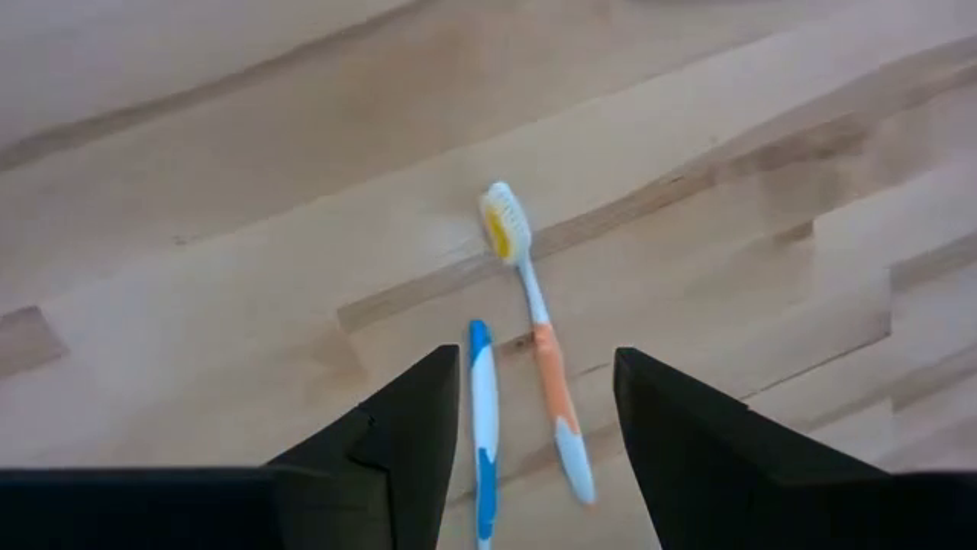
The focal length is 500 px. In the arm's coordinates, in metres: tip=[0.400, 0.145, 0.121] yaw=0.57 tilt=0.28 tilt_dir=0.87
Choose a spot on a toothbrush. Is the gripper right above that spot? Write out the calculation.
Toothbrush: at (504, 216)
Going straight down, the gripper lands at: (451, 262)
Error right in the image ≈ 0.021 m
Error up in the image ≈ 0.018 m
Image right, in the arm's axes = (cos(yaw), sin(yaw)) = (cos(0.57), sin(0.57)) = (0.842, 0.540)
Image up, in the arm's axes = (-sin(yaw), cos(yaw)) = (-0.540, 0.842)
Move = error right × image right + error up × image up = 0.021 × (0.842, 0.540) + 0.018 × (-0.540, 0.842) = (0.008, 0.026) m
Target = tip + move = (0.400, 0.145) + (0.008, 0.026) = (0.408, 0.171) m
Distance to move = √(0.008² + 0.026²) = 0.027 m
Lined up (within 0.02 m)? 0.027 ≥ 0.02, so no
